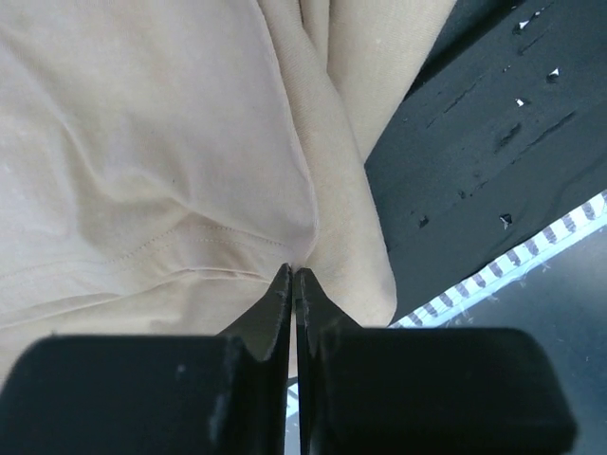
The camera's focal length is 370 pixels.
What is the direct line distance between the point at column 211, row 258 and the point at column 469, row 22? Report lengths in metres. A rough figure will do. 0.16 metres
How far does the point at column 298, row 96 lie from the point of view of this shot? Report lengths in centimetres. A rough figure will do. 14 centimetres
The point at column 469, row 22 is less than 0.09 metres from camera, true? no
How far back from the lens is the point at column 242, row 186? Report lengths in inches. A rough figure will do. 7 inches
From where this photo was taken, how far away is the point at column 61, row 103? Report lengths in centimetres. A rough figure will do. 16 centimetres
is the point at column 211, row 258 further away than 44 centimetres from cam no
